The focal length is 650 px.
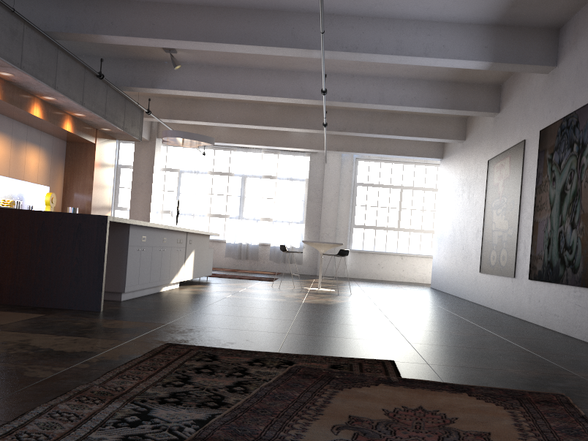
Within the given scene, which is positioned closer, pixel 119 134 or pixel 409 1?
pixel 409 1

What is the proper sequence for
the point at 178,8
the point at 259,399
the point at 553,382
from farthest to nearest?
1. the point at 178,8
2. the point at 553,382
3. the point at 259,399

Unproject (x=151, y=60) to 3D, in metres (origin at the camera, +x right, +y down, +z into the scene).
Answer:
(-2.58, -2.88, 11.94)

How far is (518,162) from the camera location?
10046mm

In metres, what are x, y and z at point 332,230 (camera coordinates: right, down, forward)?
(1.19, 0.32, 19.99)

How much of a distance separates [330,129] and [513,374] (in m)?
10.6

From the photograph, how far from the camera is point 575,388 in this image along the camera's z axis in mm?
4090

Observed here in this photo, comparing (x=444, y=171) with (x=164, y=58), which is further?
(x=444, y=171)

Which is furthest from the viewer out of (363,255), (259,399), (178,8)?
(363,255)

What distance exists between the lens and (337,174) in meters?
20.1

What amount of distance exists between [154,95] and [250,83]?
149 inches

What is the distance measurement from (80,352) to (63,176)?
869cm

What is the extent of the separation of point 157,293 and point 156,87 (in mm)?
4474

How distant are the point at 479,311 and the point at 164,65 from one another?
7.00 meters

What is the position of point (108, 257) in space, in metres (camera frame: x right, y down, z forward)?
(-2.17, 0.44, 7.64)

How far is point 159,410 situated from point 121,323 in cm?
307

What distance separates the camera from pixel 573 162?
25.4 feet

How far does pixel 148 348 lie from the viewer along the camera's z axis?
4.52 m

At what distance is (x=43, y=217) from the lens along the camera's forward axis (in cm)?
657

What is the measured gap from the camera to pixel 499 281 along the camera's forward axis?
10608 millimetres

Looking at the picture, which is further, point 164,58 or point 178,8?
point 164,58

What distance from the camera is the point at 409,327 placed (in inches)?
278

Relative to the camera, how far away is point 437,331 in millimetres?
6827
